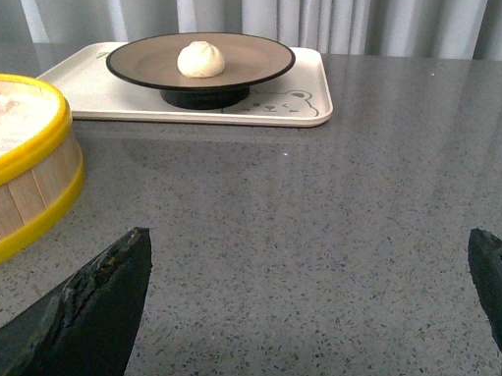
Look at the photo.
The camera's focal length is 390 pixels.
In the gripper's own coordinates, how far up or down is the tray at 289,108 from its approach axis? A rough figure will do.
down 12 cm

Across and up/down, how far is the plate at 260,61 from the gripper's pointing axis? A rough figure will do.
left 2 cm, then down 9 cm

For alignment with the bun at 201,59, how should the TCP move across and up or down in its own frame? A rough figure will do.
left 9 cm, then down 7 cm

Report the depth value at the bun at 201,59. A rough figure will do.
47 cm

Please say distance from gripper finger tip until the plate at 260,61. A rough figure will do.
44 cm

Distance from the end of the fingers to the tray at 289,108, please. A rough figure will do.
37 cm

